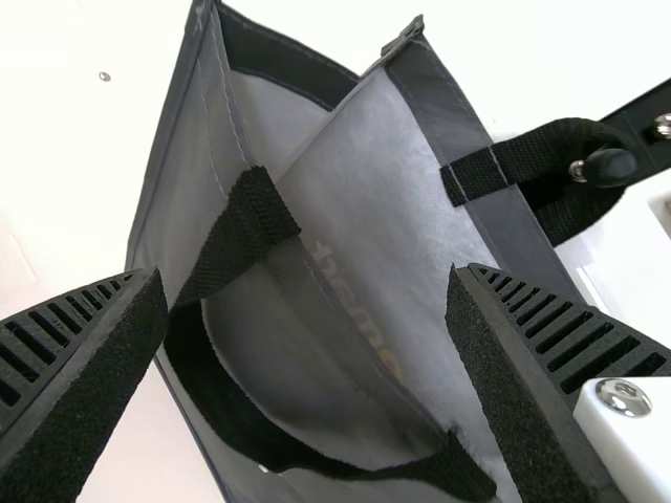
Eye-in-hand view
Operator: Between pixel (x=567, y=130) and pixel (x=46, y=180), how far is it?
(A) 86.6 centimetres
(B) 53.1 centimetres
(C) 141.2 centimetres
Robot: B
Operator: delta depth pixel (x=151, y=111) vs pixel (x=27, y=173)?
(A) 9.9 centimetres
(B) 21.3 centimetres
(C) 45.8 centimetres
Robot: A
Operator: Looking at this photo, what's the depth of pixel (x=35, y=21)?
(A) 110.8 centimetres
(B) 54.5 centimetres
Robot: B
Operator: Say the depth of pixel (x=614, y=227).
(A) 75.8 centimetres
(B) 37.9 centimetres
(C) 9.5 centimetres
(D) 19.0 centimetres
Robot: B
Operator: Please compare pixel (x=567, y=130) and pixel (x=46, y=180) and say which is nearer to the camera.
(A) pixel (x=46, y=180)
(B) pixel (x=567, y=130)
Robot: B
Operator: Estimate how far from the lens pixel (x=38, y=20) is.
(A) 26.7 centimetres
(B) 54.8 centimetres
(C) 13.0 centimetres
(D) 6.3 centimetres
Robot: B
